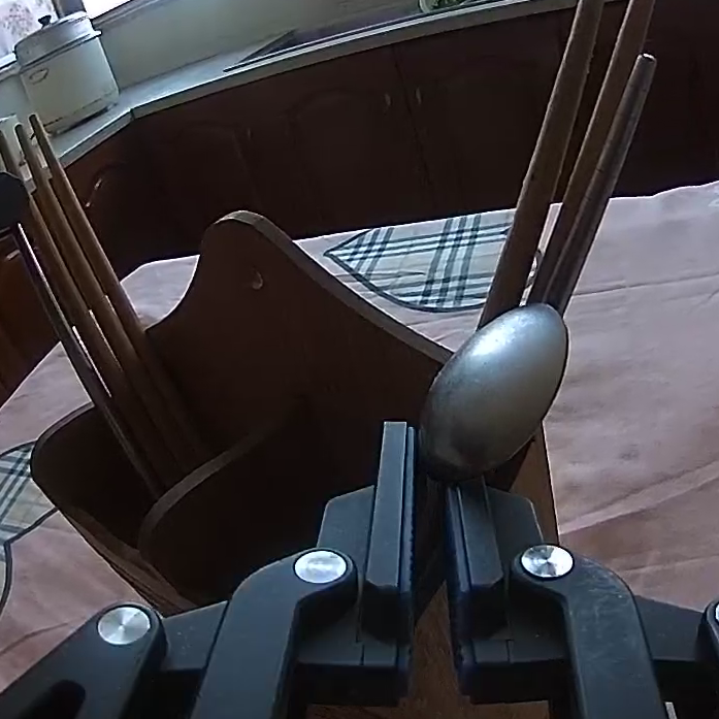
Prompt: I need the length of the spoon at x=487, y=403.
Response: 3.6cm.

Prompt: What's the minimum gripper opening that fits around the spoon at x=487, y=403?
Response: 1.9cm.

Prompt: Depth estimate for the spoon at x=487, y=403, please.
Response: 10.2cm.

